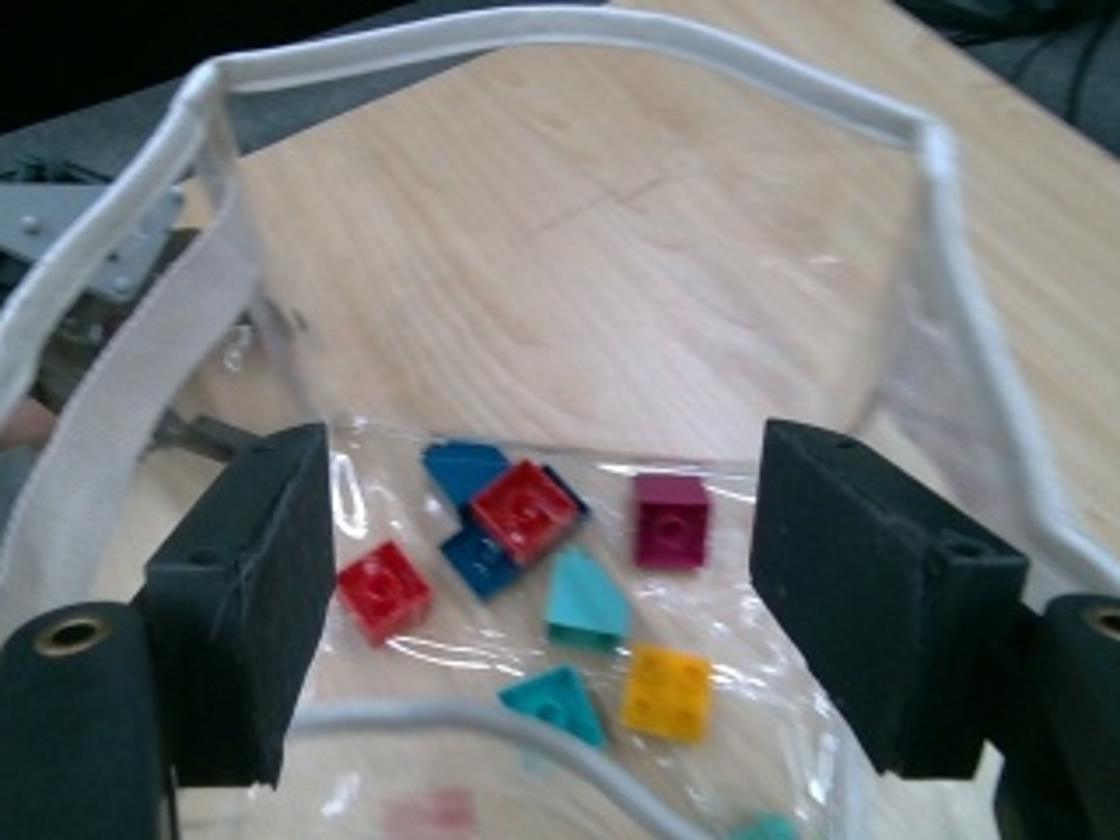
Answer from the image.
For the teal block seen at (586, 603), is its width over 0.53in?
Yes.
